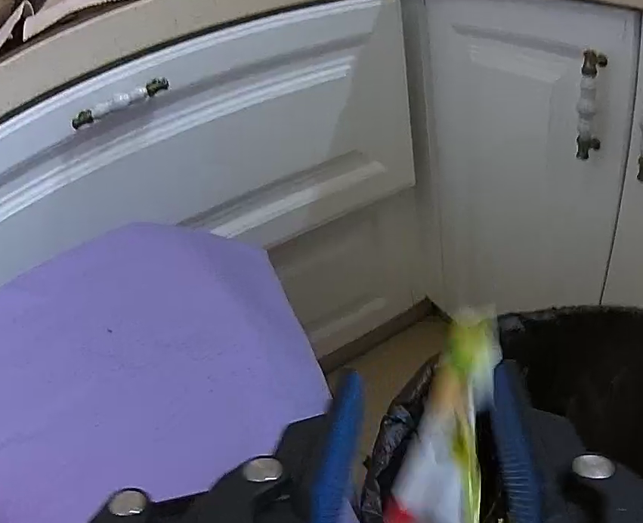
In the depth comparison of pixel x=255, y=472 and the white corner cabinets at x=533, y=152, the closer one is pixel x=255, y=472.
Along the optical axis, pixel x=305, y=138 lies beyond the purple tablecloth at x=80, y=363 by 37.7 centimetres.
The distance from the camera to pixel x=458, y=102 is 59.6 centimetres.
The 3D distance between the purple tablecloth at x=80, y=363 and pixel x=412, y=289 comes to 75.9 centimetres.
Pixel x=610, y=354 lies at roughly 27.5 centimetres from the camera.
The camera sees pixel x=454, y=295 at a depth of 84.1 centimetres.
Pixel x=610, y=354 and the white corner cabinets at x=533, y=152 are 31.4 centimetres apart.
